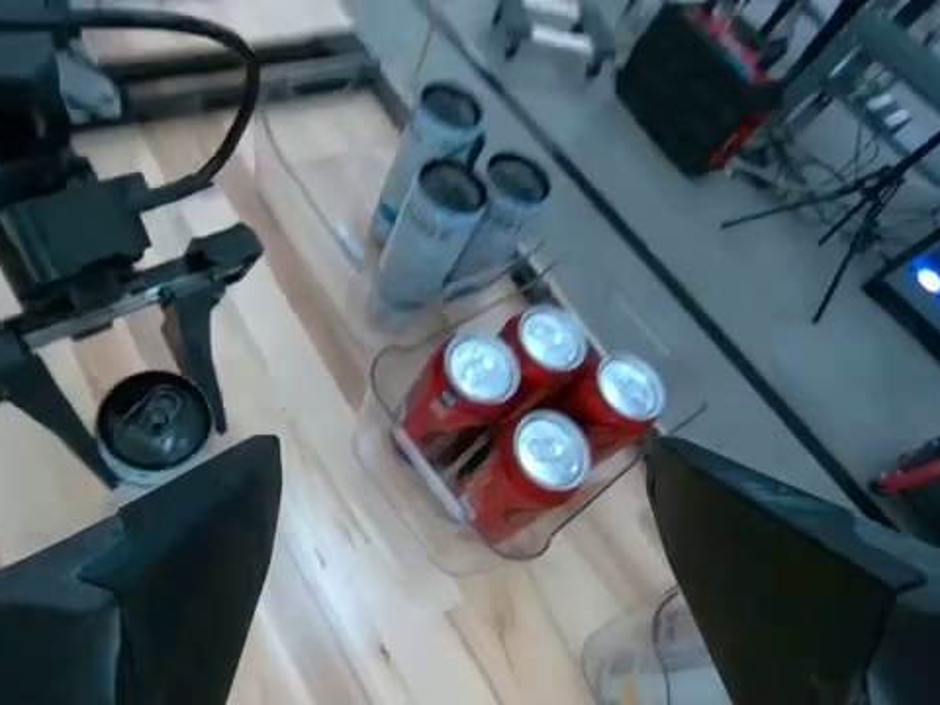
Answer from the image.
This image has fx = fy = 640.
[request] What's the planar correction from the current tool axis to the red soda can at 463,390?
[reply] 1.0 in right and 4.4 in down
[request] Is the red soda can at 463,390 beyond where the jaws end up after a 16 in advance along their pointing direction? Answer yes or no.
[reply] no
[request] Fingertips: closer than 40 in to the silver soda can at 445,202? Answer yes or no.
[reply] yes
